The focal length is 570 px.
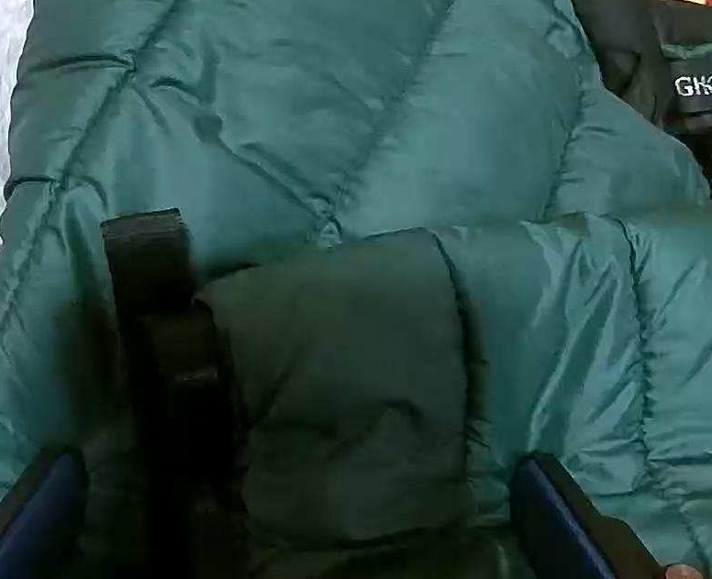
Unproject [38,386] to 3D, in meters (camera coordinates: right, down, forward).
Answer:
(-0.055, 0.017, 0.088)

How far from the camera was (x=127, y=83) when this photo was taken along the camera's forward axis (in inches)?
3.86

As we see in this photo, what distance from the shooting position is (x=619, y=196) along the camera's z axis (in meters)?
0.13

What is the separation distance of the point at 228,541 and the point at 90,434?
1.23 inches

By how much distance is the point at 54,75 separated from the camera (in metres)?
0.10

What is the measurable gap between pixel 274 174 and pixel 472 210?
42 millimetres

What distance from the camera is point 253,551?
0.09 metres

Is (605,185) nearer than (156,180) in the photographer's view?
No

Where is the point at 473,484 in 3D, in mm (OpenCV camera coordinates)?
(24, 38, 105)

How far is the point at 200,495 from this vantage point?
88 millimetres

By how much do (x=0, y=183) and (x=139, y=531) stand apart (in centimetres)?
11.3

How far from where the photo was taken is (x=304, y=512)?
92mm

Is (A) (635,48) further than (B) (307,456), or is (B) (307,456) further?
(A) (635,48)

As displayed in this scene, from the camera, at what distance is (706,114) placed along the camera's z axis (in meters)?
0.18

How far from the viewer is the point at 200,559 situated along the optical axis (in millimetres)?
84

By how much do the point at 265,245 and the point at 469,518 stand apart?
0.217 ft

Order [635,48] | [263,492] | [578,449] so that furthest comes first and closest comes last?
[635,48]
[578,449]
[263,492]

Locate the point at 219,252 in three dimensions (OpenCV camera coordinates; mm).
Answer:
(-24, -7, 101)

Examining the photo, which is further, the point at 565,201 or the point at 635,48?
the point at 635,48

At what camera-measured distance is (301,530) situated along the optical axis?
0.301 ft

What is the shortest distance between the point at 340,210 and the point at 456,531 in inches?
2.64

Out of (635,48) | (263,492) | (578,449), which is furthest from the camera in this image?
(635,48)

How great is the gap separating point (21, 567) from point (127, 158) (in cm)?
7.2
